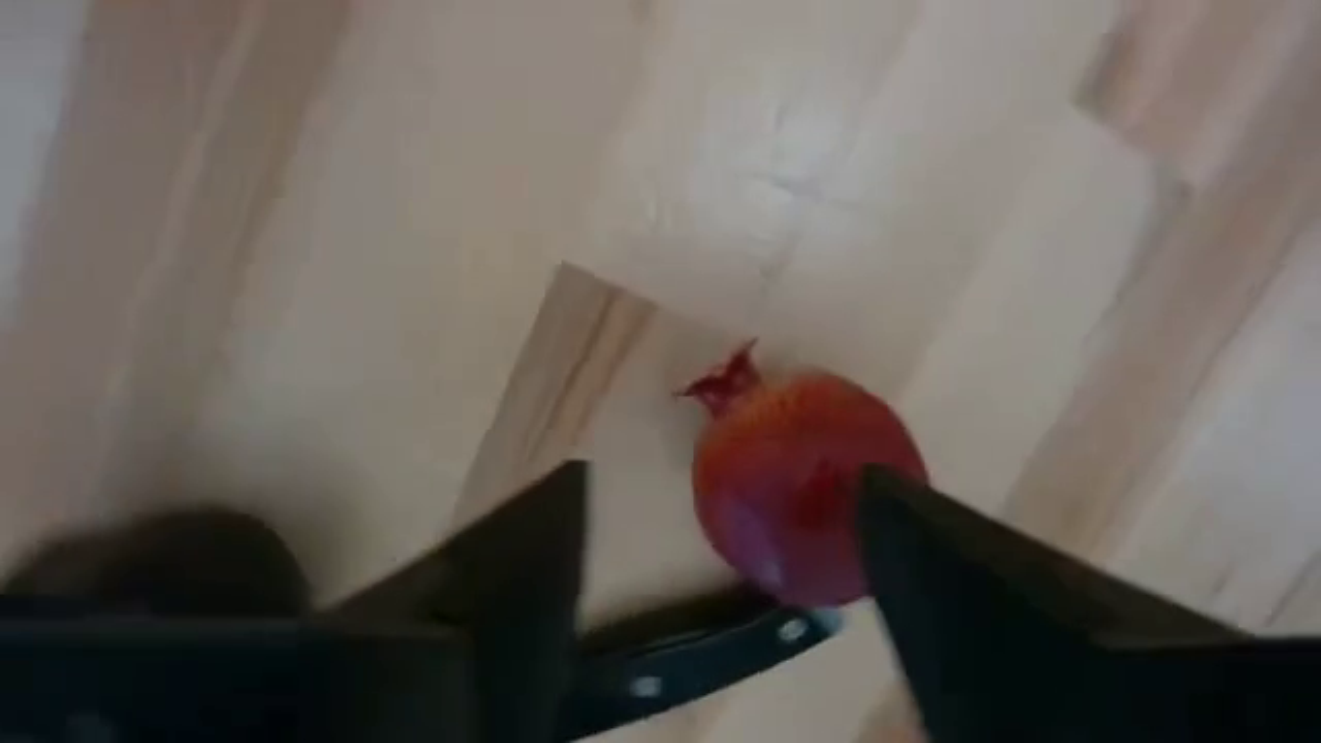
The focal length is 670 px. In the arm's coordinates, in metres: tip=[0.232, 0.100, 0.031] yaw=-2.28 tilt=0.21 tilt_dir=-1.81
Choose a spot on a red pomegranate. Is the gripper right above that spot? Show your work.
Red pomegranate: pixel (795, 434)
Where the gripper would land: (699, 445)
Error right in the picture ≈ 0.016 m
Error up in the picture ≈ 0.004 m
Picture right, in the arm's axes = (cos(yaw), sin(yaw)) = (cos(-2.28), sin(-2.28)) = (-0.651, -0.759)
Picture up, in the arm's axes = (-sin(yaw), cos(yaw)) = (0.759, -0.651)
Move = error right × picture right + error up × picture up = 0.016 × (-0.651, -0.759) + 0.004 × (0.759, -0.651) = (-0.007, -0.015) m
New position = tip + move = (0.232, 0.100) + (-0.007, -0.015) = (0.225, 0.085) m
Length of the move = √((-0.007)² + (-0.015)²) = 0.017 m
Lined up (within 0.02 m)? 0.017 < 0.02, so yes
